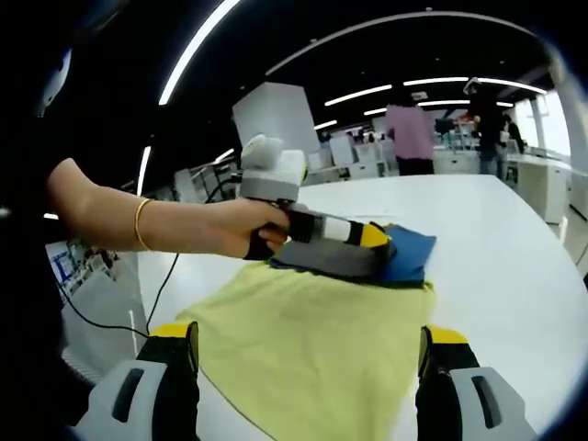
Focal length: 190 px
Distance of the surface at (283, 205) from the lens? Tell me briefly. The camera sees the surface at (283, 205) at a depth of 19.8cm.
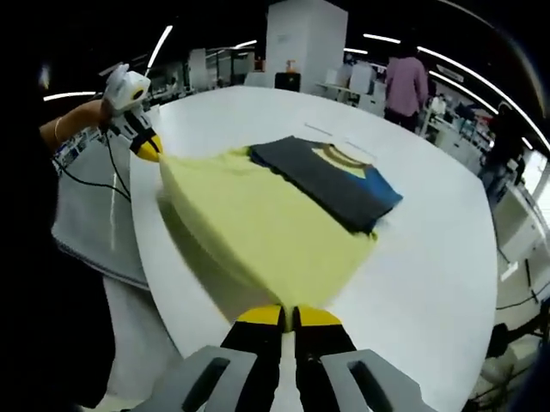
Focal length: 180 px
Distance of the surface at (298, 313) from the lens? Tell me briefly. The camera sees the surface at (298, 313) at a depth of 9.5cm.
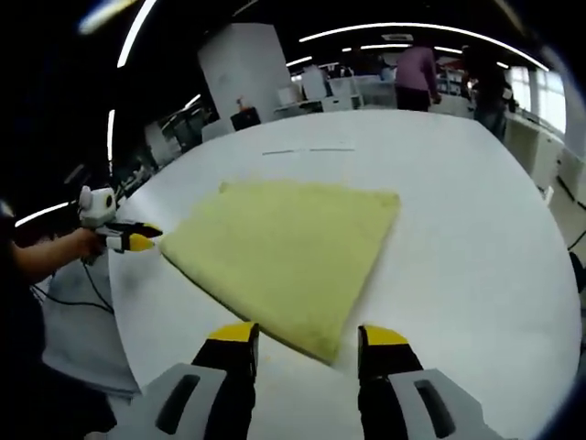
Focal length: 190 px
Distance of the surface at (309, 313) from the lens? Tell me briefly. The camera sees the surface at (309, 313) at a depth of 15.6cm.
